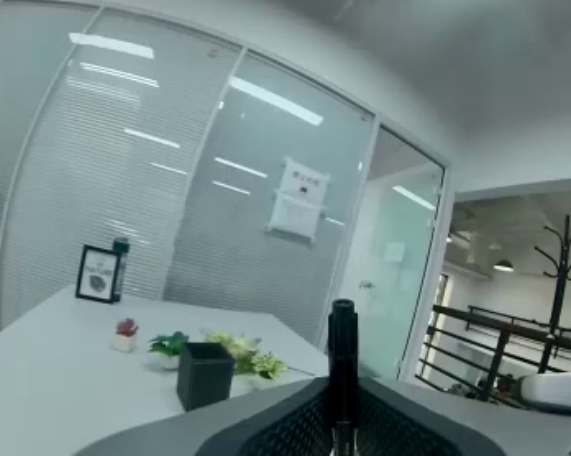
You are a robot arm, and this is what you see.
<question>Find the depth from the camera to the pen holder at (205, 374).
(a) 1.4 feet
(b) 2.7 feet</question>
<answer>a</answer>
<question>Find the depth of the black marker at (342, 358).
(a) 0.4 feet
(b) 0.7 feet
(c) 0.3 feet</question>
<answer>c</answer>
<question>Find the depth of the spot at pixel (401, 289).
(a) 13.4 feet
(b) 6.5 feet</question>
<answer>b</answer>
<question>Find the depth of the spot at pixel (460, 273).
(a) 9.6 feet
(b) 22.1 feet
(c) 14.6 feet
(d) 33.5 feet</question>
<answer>a</answer>
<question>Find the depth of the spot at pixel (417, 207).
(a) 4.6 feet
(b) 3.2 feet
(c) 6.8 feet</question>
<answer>c</answer>
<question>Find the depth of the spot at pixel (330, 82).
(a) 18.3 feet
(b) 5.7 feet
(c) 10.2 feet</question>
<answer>b</answer>
